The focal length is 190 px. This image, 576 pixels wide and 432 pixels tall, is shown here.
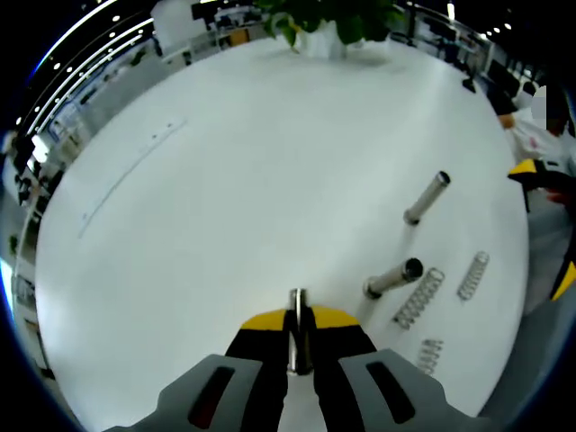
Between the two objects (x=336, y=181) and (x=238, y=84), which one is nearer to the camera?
(x=336, y=181)

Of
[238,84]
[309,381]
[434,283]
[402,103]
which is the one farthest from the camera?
[238,84]

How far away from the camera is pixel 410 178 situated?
0.554 ft

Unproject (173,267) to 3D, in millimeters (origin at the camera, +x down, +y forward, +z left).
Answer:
(41, 139, 105)

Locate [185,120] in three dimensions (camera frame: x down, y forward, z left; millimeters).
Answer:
(-171, 255, 184)

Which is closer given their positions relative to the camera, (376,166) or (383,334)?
(383,334)

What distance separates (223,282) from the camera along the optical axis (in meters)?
0.133

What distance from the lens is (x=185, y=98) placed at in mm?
312

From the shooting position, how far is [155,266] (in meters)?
0.139

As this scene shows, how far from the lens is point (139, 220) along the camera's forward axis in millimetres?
165

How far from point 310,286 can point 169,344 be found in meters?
0.127

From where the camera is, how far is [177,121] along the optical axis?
25.8cm

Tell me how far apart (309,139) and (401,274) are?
174 mm

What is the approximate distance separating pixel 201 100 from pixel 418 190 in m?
0.393

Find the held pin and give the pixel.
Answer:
[297,326]

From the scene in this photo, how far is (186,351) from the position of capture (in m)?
0.105

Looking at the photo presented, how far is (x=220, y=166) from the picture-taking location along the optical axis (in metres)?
0.189

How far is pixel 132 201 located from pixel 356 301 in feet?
0.890
